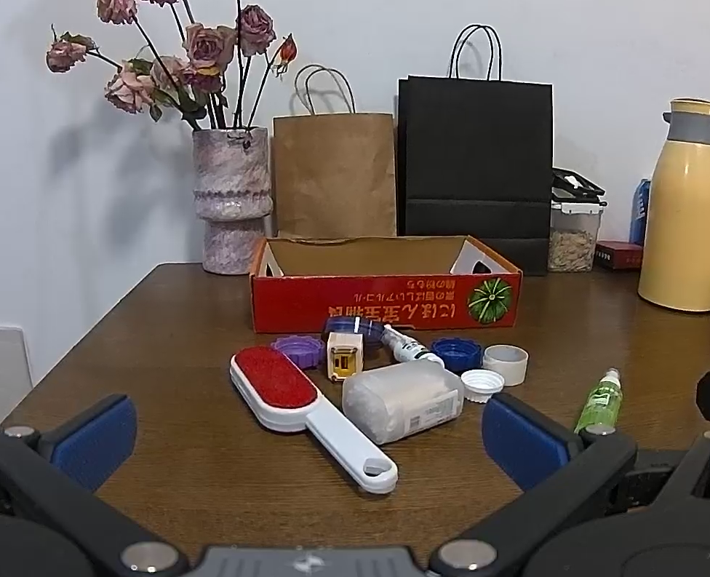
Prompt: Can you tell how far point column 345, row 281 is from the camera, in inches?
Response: About 24.2 in.

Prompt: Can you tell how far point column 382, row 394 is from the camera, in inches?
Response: About 16.3 in.

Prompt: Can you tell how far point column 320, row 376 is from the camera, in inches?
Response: About 20.7 in.

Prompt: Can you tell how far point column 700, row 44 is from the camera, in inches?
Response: About 35.4 in.

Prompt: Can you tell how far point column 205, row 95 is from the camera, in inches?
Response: About 30.5 in.

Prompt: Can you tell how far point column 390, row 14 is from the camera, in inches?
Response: About 34.1 in.

